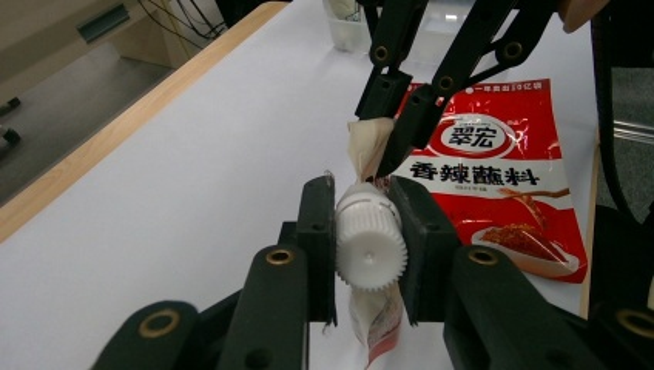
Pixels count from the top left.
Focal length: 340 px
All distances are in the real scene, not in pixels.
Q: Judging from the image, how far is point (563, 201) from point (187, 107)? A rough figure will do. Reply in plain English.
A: About 44cm apart.
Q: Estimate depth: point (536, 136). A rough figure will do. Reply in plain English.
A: Point (536, 136) sits about 32cm away.
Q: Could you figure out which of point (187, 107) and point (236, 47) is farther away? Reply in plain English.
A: I think point (236, 47).
